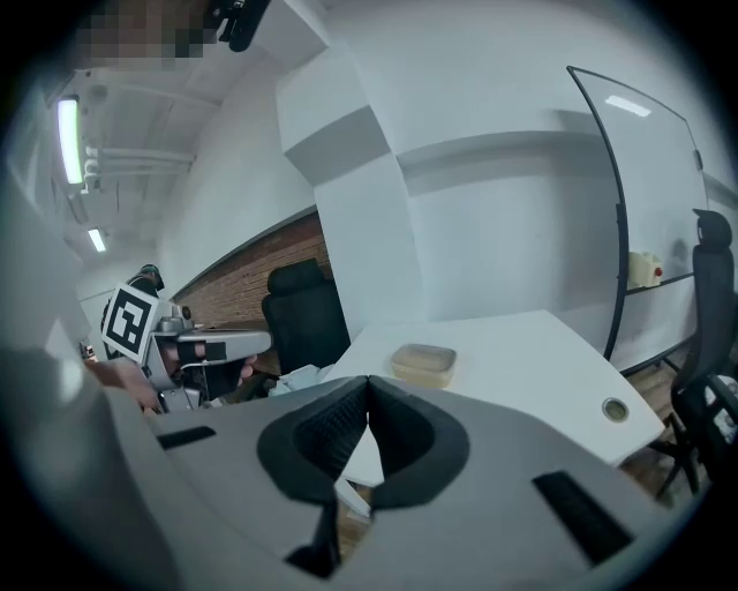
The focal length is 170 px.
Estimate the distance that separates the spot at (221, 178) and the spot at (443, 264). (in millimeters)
roughly 1774 mm
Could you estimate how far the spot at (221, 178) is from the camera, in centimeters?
roughly 101.8 cm
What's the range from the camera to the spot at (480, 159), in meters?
roughly 0.590 m
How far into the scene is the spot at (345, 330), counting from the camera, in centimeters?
roughly 92.2 cm
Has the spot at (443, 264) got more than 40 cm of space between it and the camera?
yes
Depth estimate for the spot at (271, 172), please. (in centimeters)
roughly 85.2 cm
